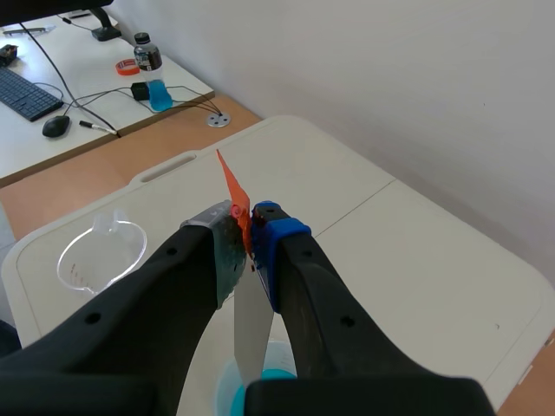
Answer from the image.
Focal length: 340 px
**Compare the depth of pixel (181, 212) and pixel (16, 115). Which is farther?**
pixel (16, 115)

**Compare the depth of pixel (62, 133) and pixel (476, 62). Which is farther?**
pixel (62, 133)

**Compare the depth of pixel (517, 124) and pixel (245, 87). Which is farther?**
pixel (245, 87)

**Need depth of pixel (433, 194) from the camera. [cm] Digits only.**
68.3

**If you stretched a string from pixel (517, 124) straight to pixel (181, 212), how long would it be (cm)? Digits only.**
51.5

